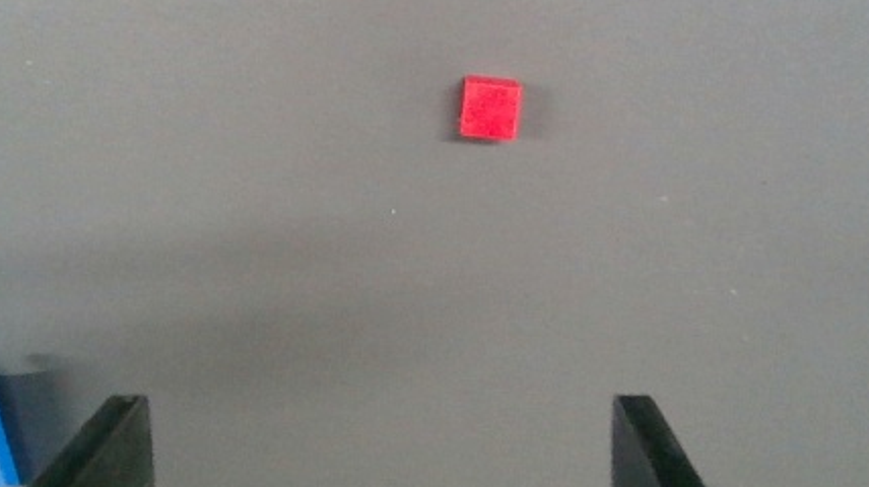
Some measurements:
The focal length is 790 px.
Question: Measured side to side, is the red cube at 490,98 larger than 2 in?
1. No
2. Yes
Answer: 1.

